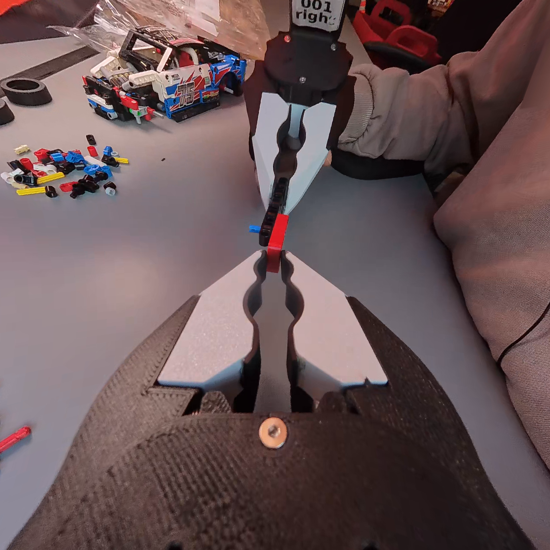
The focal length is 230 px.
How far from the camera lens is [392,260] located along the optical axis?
0.25 metres

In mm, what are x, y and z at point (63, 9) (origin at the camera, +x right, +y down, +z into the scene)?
(-368, -461, 401)

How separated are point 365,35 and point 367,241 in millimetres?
1073

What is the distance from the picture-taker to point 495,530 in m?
0.04

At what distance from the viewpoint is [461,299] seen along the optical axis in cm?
23.8

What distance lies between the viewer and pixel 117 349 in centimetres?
15.2

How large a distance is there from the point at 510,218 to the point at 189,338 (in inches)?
10.80

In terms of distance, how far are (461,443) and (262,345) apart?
0.13m

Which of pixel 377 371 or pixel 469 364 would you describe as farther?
pixel 469 364

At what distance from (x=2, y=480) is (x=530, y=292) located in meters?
0.34

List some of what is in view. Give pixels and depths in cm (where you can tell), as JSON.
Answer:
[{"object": "blue pin", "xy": [253, 228]}, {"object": "partly built racing car", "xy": [160, 86], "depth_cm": 29.9}, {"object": "short red beam", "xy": [276, 238], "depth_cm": 14.4}, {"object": "sleeve", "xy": [416, 119], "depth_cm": 30.6}]

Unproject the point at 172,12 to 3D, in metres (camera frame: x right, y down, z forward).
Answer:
(-0.160, -0.411, 0.361)

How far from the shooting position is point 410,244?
0.897ft

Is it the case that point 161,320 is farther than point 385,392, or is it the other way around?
point 161,320

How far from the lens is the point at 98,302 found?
16.7cm

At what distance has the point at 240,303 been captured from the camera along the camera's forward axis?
3.61 inches

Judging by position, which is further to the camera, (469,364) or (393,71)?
(393,71)

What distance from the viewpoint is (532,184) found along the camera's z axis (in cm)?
19.0
